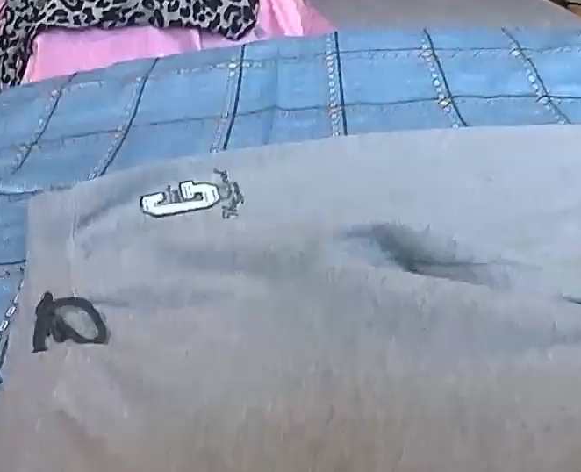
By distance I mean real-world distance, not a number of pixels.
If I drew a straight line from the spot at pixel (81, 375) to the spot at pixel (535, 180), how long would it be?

Just about 40.6 cm.

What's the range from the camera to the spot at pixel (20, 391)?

30.1 cm, roughly.

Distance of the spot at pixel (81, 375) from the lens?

It's 30.8 cm away.

